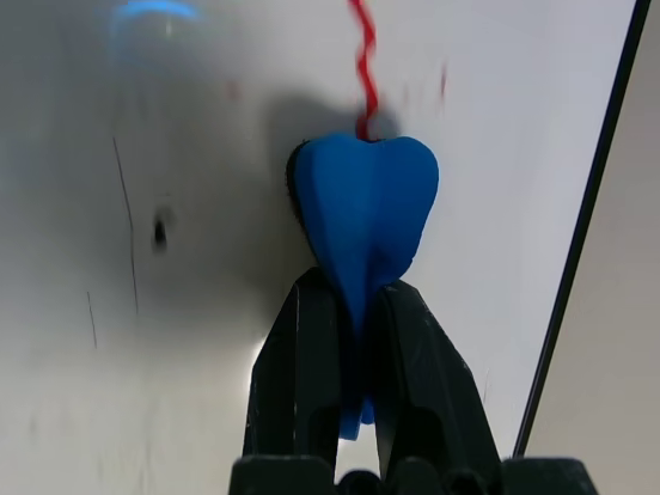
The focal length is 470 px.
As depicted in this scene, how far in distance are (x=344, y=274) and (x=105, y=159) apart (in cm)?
6.3

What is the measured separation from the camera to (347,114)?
0.435 feet

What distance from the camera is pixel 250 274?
0.140 meters

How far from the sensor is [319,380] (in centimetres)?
8.3

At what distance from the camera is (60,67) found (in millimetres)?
100

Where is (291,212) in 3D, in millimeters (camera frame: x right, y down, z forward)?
(-12, -10, 139)

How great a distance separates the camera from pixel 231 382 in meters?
0.150

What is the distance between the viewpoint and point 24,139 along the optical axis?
10.1 centimetres

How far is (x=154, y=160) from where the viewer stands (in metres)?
0.116

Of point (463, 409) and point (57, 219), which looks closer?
point (463, 409)

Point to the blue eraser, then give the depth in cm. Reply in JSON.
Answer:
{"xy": [365, 212], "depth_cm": 11.2}

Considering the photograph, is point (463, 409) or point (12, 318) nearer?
point (463, 409)

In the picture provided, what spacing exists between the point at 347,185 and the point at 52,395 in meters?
0.096

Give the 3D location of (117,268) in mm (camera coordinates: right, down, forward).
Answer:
(-55, 5, 120)

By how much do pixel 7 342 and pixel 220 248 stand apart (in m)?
0.058

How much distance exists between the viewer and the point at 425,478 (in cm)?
6.3

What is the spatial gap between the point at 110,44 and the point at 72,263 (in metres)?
0.053
